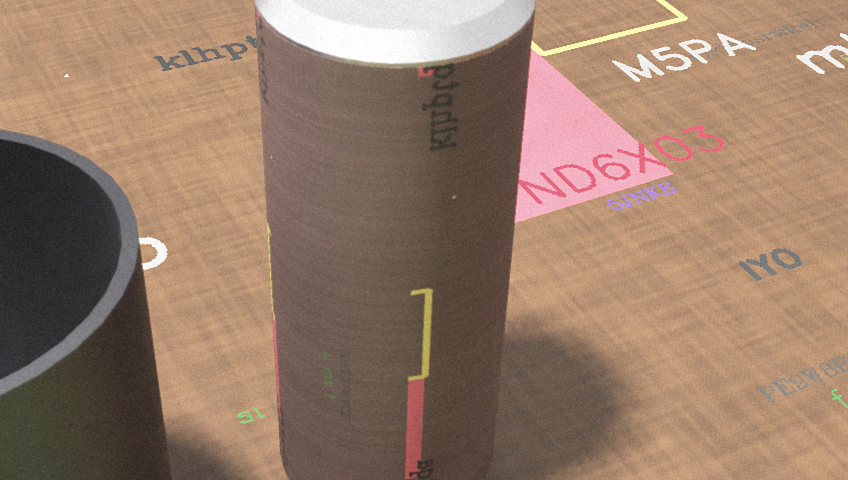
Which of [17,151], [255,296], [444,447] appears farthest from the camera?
[255,296]

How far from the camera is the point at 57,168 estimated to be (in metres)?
0.256

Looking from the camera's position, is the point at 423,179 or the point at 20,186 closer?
the point at 423,179

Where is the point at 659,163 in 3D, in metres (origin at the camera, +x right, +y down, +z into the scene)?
(0.078, -0.025, 0.430)

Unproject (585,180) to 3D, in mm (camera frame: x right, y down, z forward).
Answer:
(52, -19, 421)

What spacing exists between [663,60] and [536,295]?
0.146m

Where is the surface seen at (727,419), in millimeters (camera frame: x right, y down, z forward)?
(79, 47, 340)

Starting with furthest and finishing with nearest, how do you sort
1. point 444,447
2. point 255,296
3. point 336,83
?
point 255,296
point 444,447
point 336,83

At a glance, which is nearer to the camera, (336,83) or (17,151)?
(336,83)

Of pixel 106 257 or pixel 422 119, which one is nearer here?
pixel 422 119

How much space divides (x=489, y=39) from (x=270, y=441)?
0.462ft

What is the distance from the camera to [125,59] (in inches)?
18.55

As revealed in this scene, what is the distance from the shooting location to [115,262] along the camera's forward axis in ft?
0.840

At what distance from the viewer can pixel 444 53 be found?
8.89 inches

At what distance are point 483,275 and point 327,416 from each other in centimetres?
5.0

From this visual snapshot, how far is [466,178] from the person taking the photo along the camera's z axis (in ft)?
0.803

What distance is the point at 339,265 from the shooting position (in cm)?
25.5

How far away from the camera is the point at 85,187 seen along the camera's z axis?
0.253m

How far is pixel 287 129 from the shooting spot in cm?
24.3

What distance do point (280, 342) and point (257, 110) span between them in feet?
0.580

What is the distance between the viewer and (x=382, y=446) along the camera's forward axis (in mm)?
285

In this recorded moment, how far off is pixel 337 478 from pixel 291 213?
0.072 m
